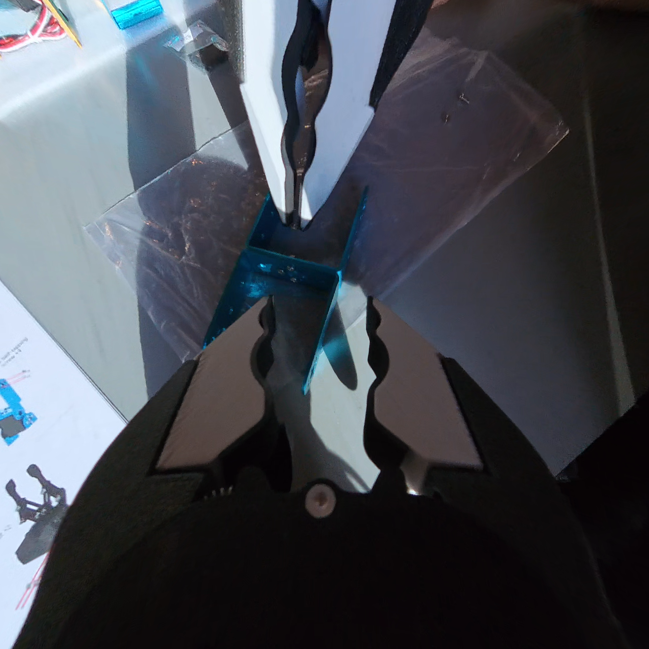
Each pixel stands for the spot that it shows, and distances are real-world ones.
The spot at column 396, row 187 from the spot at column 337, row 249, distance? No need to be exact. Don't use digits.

six centimetres

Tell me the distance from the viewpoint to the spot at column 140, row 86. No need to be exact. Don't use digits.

twenty-two centimetres

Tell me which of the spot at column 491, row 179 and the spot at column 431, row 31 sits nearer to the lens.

the spot at column 491, row 179

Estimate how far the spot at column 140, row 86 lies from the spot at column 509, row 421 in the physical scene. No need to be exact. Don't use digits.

thirty-three centimetres

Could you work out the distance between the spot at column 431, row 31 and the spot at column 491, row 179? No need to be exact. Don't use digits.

fifteen centimetres

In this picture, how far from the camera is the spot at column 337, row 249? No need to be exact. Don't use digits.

eighteen centimetres

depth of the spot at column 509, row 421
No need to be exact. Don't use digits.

seven centimetres

